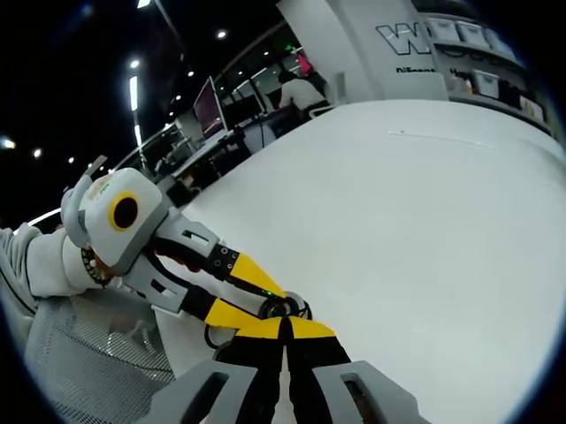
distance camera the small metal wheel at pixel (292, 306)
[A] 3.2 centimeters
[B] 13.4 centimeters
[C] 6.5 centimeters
[B] 13.4 centimeters
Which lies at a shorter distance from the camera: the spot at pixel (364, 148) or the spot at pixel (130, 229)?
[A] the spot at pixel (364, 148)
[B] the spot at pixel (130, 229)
[B] the spot at pixel (130, 229)
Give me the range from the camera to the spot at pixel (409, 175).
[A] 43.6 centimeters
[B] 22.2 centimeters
[B] 22.2 centimeters
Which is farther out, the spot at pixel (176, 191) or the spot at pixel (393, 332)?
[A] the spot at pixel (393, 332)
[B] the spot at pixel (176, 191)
[B] the spot at pixel (176, 191)
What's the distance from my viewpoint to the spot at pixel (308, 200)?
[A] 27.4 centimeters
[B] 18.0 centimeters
[A] 27.4 centimeters
